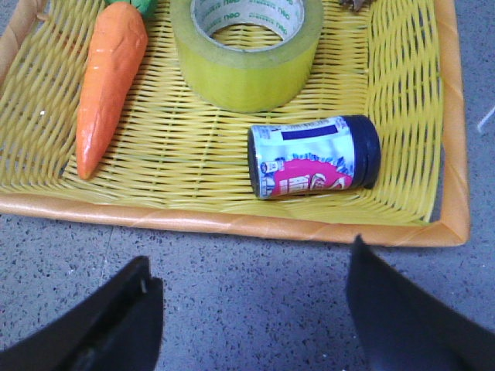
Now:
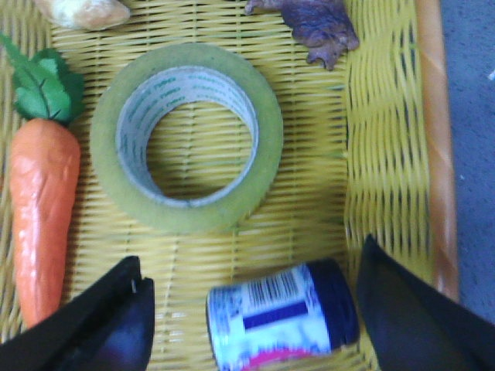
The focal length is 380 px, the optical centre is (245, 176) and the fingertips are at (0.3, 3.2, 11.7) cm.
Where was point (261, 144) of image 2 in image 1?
[306, 21]
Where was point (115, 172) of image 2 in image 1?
[187, 24]
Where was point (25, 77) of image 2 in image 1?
out of view
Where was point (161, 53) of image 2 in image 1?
out of view
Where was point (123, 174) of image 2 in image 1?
[193, 26]
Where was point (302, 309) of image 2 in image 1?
[333, 130]
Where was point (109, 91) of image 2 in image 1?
out of view
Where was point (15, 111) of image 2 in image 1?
[103, 2]
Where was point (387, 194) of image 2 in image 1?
[403, 77]
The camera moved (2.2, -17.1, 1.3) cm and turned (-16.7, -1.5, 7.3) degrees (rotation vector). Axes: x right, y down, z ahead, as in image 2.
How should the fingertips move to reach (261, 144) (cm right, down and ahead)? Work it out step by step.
Same point in image 1: (306, 21)
Lens distortion: small
Corrected for the turn = (306, 21) rotated by (16.7, 1.5, -7.3) degrees = (297, -141)
Shift in y = -141 - 144 = -285 px
Pixels from centre = -141 - 176 = -317 px
Depth = (focal length * move down - pixels from centre * move ahead) / shift = (380 * (-17.1) - (-317) * 1.3) / (-285) = (-6498 - (-412.1)) / (-285) = -6085.9 / (-285) = 21.4 cm
Right of the camera = (x - centre x) * depth / focal length = (261 - 245) * 21.4 / 380 = 0.9 cm
Down from the camera = (y - centre y) * depth / focal length = (144 - 176) * 21.4 / 380 = -1.8 cm
From the fingertips = (right, down, depth) - fingertips = (0.9, -1.8, 21.4) - (0.3, 3.2, 11.7) = (0.6, -5.0, 9.7) cm
Is that point where the fingertips would close? no
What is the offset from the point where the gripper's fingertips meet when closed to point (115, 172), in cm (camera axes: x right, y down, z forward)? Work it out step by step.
Same point in image 1: (187, 24)
Lens distortion: small
Corrected for the turn = (187, 24) rotated by (16.7, 1.5, -7.3) degrees = (158, -114)
Shift in y = -114 - 172 = -286 px
Pixels from centre = -114 - 176 = -290 px
Depth = (focal length * move down - pixels from centre * move ahead) / shift = (380 * (-17.1) - (-290) * 1.3) / (-286) = (-6498 - (-377)) / (-286) = -6121 / (-286) = 21.4 cm
Right of the camera = (x - centre x) * depth / focal length = (115 - 245) * 21.4 / 380 = -7.3 cm
Down from the camera = (y - centre y) * depth / focal length = (172 - 176) * 21.4 / 380 = -0.2 cm
From the fingertips = (right, down, depth) - fingertips = (-7.3, -0.2, 21.4) - (0.3, 3.2, 11.7) = (-7.6, -3.4, 9.7) cm
Is that point where the fingertips would close? no
